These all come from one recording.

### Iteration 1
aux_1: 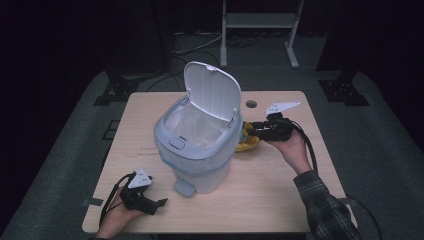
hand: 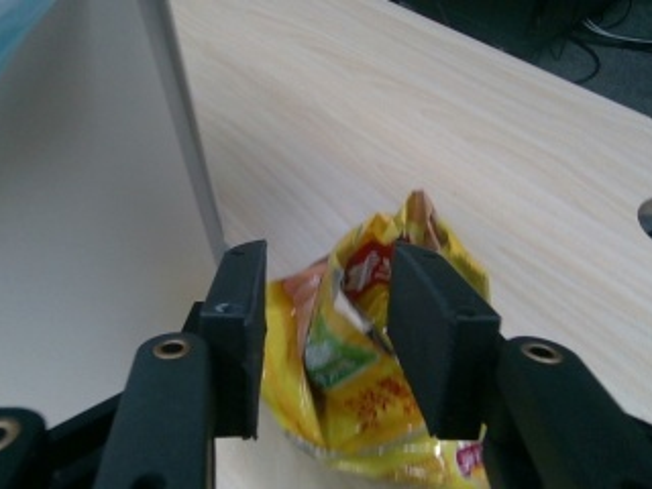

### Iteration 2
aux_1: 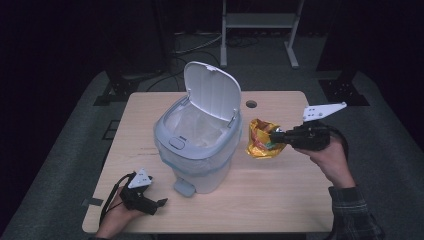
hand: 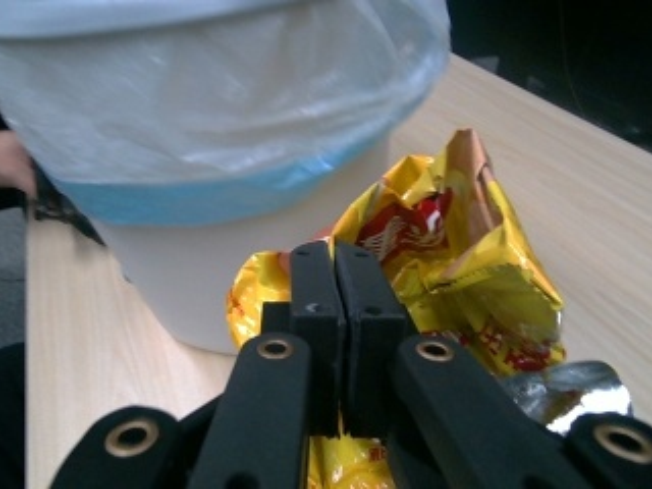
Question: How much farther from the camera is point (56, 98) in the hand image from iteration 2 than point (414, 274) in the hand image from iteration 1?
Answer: 6.8 centimeters

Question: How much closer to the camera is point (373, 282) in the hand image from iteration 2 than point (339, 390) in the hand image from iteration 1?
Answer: 7.8 centimeters

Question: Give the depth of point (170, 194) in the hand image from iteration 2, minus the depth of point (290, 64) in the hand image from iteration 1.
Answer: -20.5 centimeters

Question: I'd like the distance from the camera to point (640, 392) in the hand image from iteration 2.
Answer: 29.6 centimeters

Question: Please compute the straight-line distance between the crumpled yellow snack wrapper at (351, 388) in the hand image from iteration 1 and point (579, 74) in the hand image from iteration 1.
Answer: 160.7 centimeters

